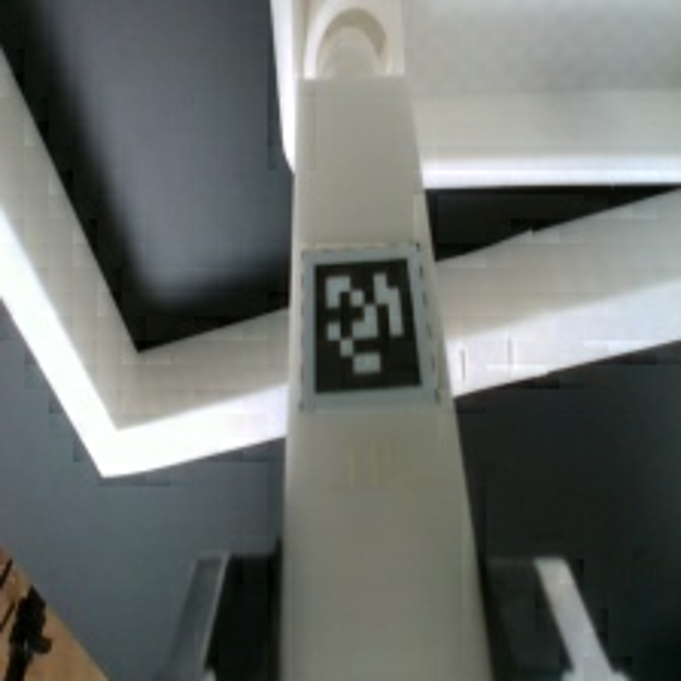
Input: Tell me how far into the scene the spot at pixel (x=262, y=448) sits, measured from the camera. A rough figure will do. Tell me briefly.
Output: Roughly 29 centimeters.
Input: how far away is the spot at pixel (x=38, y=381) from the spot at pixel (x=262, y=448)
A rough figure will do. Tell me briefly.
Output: roughly 13 centimeters
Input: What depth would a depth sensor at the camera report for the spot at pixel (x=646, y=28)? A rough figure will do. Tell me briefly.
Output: Approximately 18 centimeters.
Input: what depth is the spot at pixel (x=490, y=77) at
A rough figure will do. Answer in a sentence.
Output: The spot at pixel (x=490, y=77) sits about 18 centimeters away.
